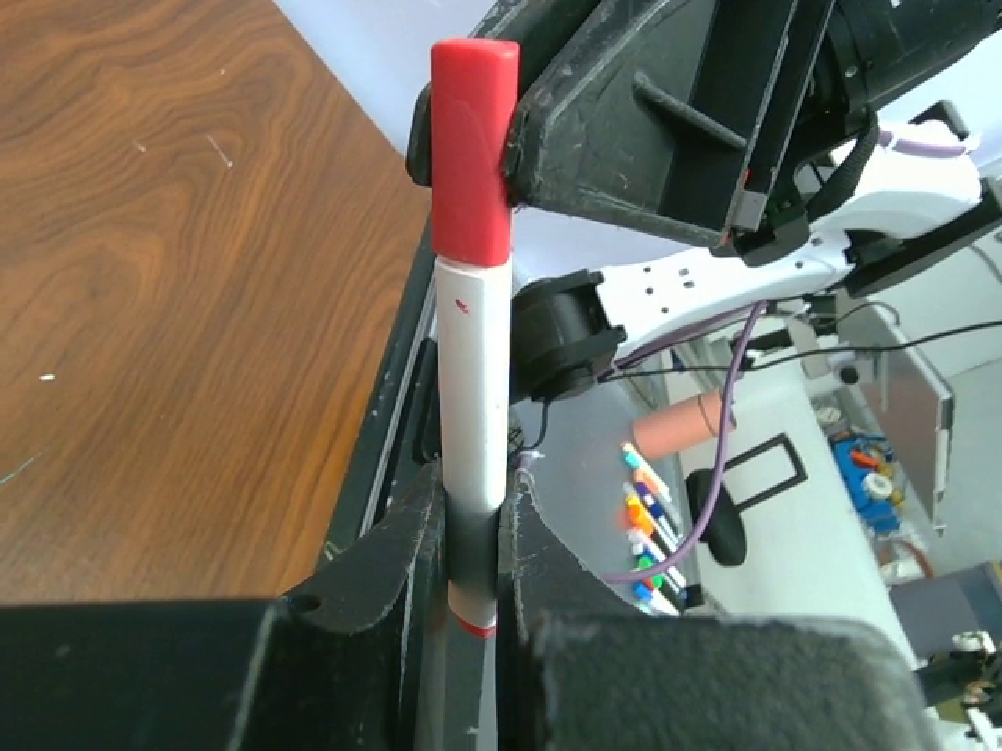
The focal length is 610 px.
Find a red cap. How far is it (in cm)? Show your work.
Pixel: (475, 71)
Opposite edges: (467, 261), (475, 39)
Apparent span = √((475 - 467)² + (261 - 39)²) = 222 px
True span ≈ 2.9 cm
Distance from the camera = focal length · true span / apparent span = 610 · 2.9 / 222 = 8.0 cm
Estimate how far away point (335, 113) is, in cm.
56.4
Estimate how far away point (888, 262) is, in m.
0.45
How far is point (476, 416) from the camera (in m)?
0.10
